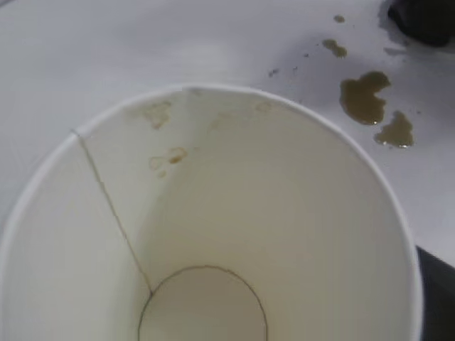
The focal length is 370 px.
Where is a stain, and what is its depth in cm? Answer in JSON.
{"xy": [359, 102], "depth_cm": 25.5}
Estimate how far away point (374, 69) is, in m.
0.271
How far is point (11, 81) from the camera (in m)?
0.245
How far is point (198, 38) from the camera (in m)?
0.278
